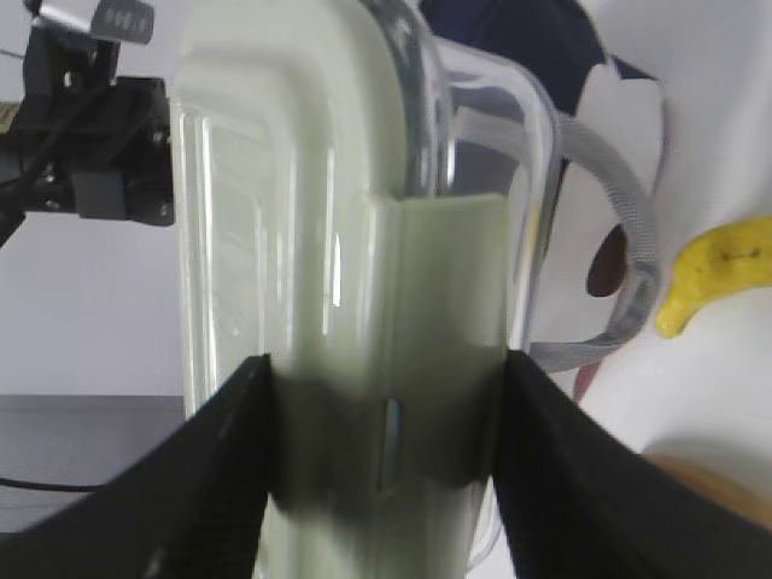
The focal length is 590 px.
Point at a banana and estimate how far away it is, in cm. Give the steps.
Pixel: (727, 259)
Endpoints: (696, 239), (727, 296)
Span in pixels = sqrt((727 - 696)**2 + (296 - 239)**2) = 65 px
Physical span ~ 3.5 cm
Depth = focal length * physical span / span in pixels = 590 * 3.5 / 65 = 31.8 cm
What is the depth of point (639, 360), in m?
0.368
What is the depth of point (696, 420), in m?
0.337
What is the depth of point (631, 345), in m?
0.374
